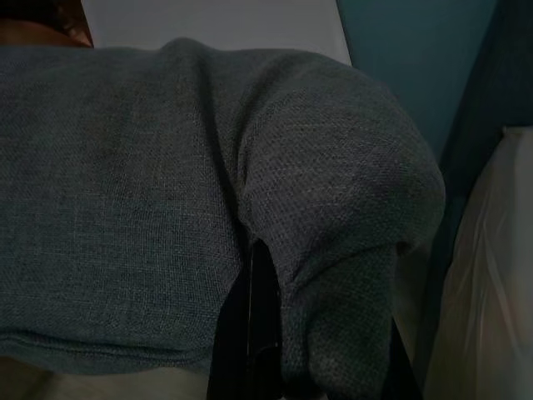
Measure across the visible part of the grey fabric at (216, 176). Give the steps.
Real span ~ 13.0 cm
Opposite edges: (198, 367), (228, 52)
Apparent span = sqrt((228 - 198)**2 + (367 - 52)**2) = 316 px
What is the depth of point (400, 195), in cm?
7.3
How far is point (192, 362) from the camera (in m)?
0.11
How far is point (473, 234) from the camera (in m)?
0.46
